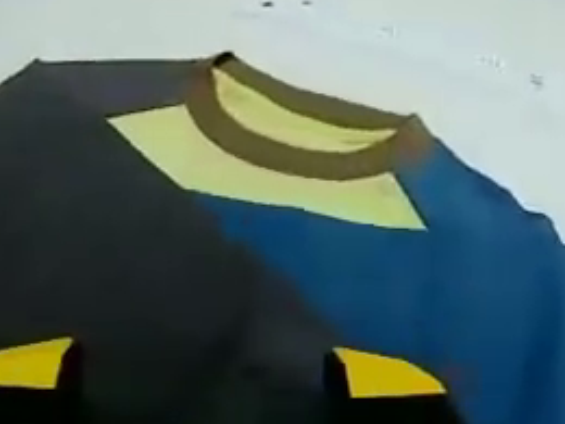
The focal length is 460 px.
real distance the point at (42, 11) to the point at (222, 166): 251 mm
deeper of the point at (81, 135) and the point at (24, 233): the point at (81, 135)
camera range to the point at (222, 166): 214 mm
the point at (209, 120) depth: 236 mm
